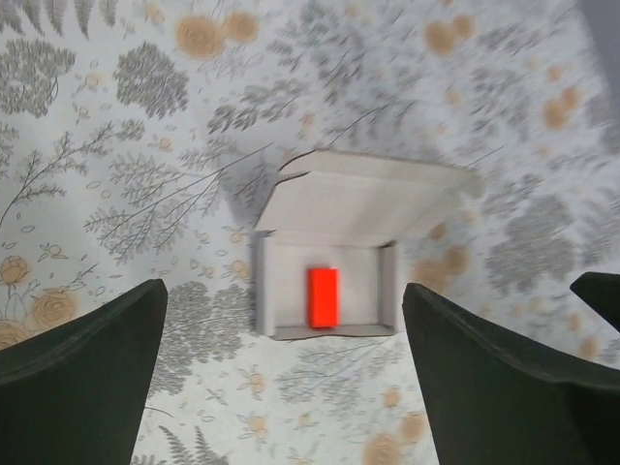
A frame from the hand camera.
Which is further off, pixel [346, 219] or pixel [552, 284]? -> pixel [552, 284]
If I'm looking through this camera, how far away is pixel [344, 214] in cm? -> 33.4 cm
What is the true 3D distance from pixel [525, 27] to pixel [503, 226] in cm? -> 25.3 cm
